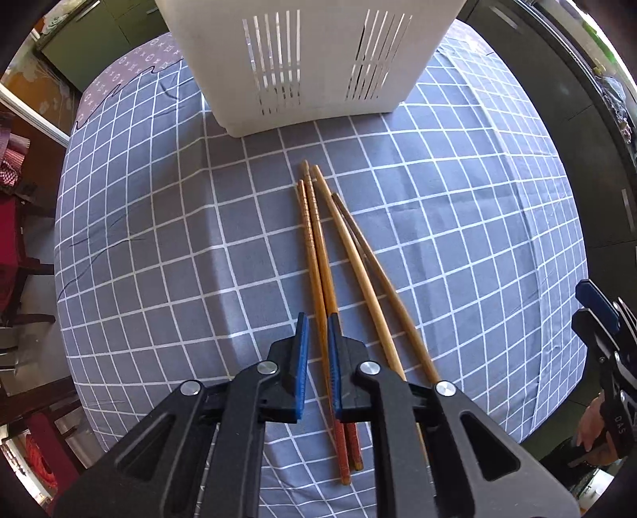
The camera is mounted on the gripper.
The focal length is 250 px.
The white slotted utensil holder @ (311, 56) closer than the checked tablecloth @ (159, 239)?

yes

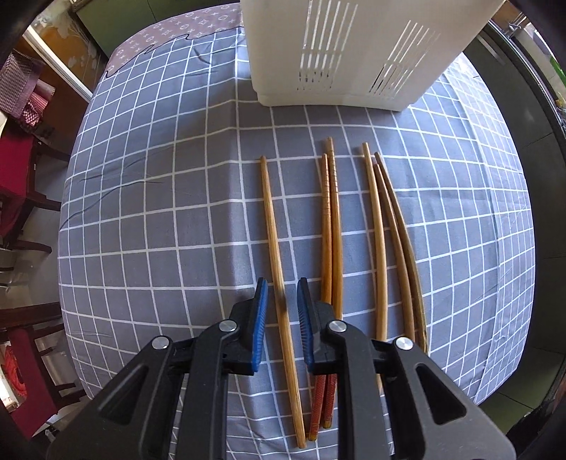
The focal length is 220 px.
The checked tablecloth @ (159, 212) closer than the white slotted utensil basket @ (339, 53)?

no

